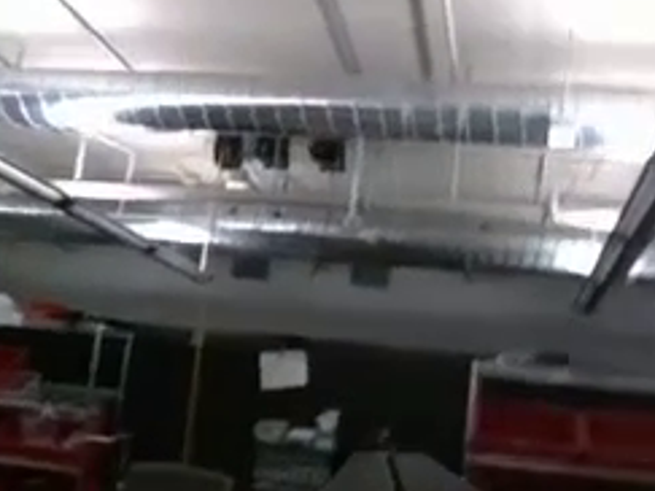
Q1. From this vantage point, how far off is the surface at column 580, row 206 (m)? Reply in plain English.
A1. The z-distance from the camera to the surface at column 580, row 206 is 4.94 meters.

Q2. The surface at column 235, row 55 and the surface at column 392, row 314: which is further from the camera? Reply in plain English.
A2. Between the surface at column 235, row 55 and the surface at column 392, row 314, the more distant from the lens is the surface at column 392, row 314.

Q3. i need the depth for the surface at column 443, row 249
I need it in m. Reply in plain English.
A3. Seen from the camera, the surface at column 443, row 249 lies at a depth of 5.43 meters.

